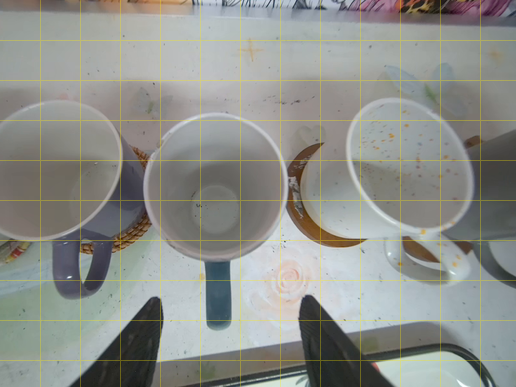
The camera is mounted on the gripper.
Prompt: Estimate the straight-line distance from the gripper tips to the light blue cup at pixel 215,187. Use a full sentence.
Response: Measured at the fingertips, my distance to the light blue cup at pixel 215,187 is 5.8 in.

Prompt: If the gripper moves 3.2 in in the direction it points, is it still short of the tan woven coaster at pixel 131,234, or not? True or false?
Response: true

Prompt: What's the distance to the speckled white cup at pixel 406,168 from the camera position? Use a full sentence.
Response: The camera sees the speckled white cup at pixel 406,168 at a depth of 7.4 in.

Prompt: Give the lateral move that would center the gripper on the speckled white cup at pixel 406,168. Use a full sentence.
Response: The side offset from the fingertips to the speckled white cup at pixel 406,168 works out to 6.0 in to the right.

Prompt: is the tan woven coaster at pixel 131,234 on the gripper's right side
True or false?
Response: false

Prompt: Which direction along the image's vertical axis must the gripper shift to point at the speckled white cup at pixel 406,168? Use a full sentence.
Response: In the camera picture, the jaws need to travel toward the speckled white cup at pixel 406,168 by going up.

